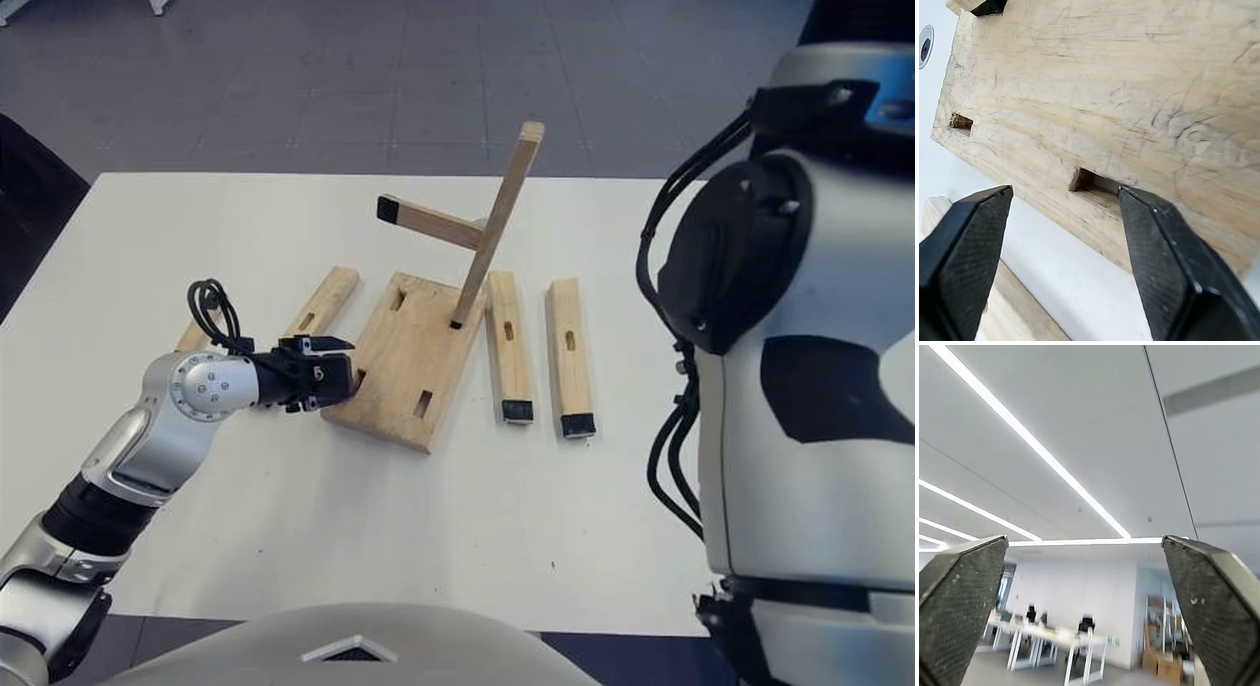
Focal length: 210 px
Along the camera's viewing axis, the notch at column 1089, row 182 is twelve centimetres out.
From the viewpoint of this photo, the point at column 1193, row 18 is nine centimetres away.
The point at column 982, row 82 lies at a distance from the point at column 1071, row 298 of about sixteen centimetres.
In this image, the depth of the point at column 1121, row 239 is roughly ten centimetres.
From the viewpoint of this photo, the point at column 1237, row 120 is eight centimetres away.
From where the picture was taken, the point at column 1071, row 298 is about twelve centimetres away.
